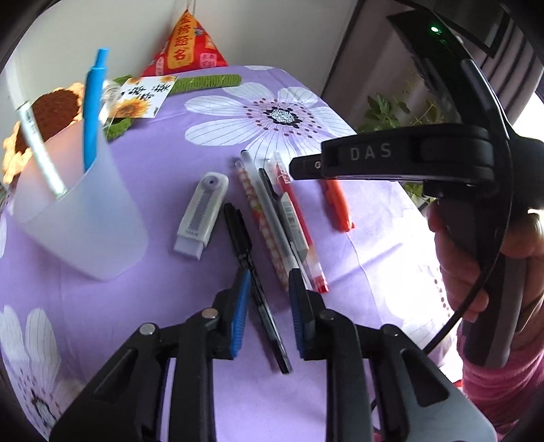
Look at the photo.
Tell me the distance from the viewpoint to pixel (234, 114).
The camera is 9.7 in from pixel (234, 114).
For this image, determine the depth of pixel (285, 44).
Estimated at 19.6 in.
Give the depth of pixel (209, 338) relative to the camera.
Looks like 2.6 in.
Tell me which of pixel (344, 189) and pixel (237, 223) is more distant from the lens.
The more distant is pixel (344, 189).
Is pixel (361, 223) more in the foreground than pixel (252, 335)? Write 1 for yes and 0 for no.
0
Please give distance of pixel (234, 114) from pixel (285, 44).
They're about 20.2 in apart.
